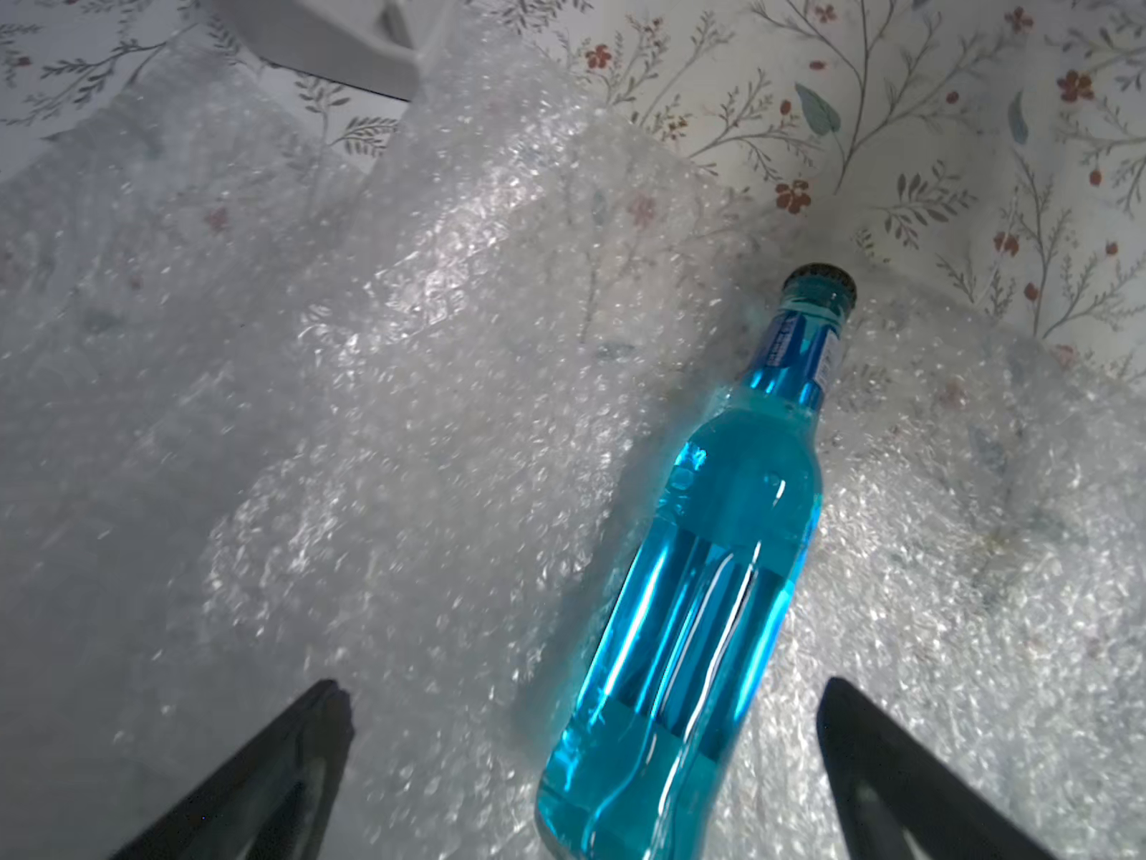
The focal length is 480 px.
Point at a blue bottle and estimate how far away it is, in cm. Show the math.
Position in the image: (638, 762)
Edges: (643, 542), (791, 596)
Span in pixels = √((791 − 643)² + (596 − 542)²) = 158 px
Actual span ≈ 5.0 cm
Distance = focal length × actual span ÷ span in pixels = 480 × 5.0 ÷ 158 = 15.2 cm
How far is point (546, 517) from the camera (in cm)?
20.9
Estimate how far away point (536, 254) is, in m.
0.235
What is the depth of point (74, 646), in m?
0.201
